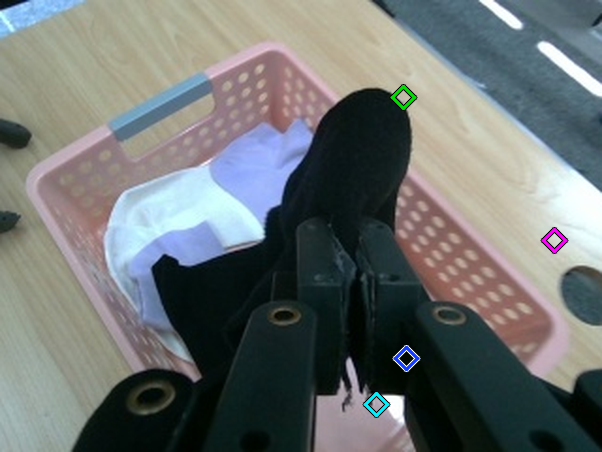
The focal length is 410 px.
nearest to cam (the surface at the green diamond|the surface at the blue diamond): The surface at the blue diamond
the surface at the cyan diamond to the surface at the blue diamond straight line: 23.8 centimeters
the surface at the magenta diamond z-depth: 34.9 centimeters
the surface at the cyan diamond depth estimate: 29.1 centimeters
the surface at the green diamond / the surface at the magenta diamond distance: 19.0 centimeters
